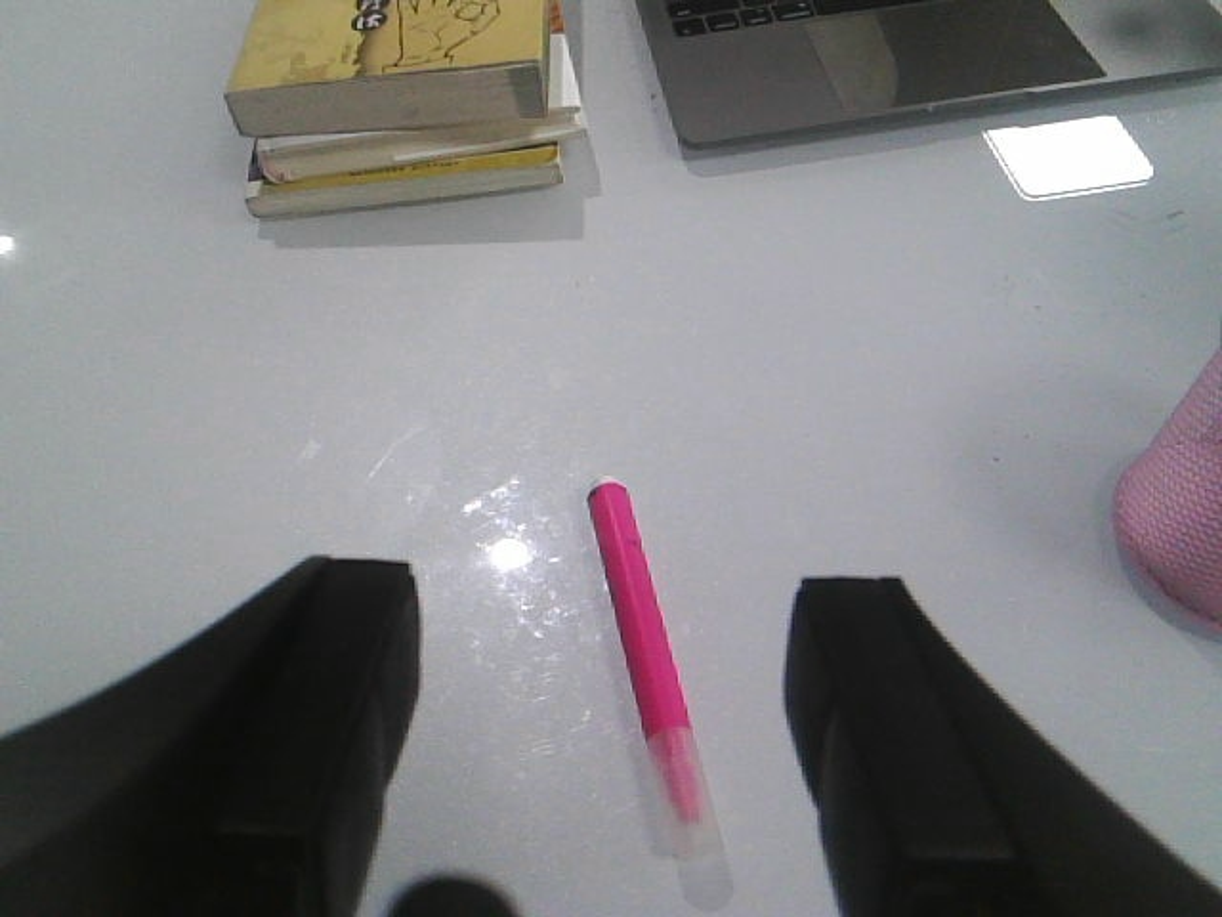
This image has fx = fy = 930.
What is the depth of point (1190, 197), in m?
0.438
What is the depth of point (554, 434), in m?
0.378
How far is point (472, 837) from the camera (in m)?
0.289
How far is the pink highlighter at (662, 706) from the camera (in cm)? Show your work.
True span: about 12.7 cm
Edges: (607, 477), (699, 854)
Span in pixels = sqrt((699 - 607)^2 + (854 - 477)^2) = 388 px
Depth = focal length * true span / span in pixels = 930 * 12.7 / 388 = 30.4 cm
